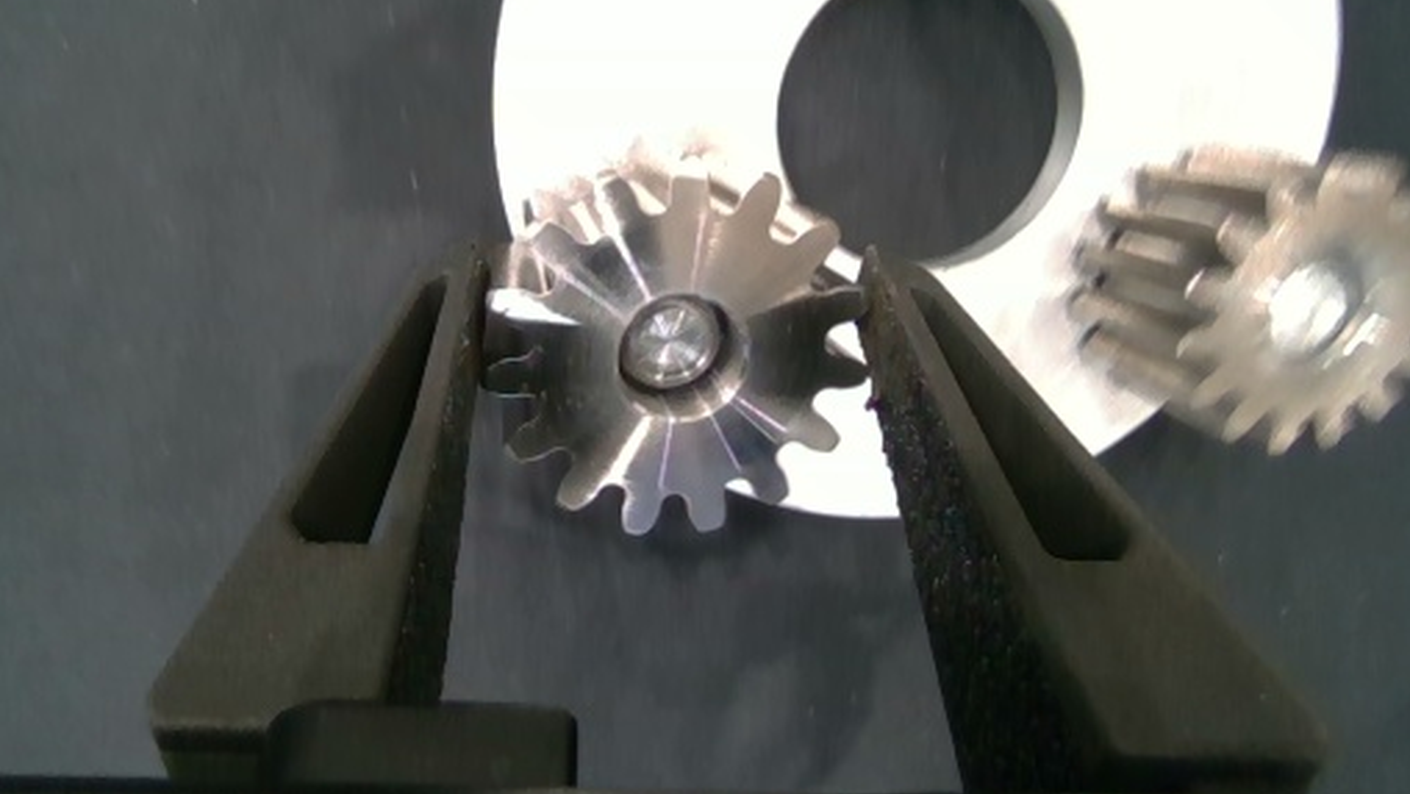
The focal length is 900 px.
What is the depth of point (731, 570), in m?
0.163
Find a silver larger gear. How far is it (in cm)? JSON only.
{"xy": [1264, 306], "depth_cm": 12.6}
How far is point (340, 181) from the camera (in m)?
0.140
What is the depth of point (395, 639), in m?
0.069
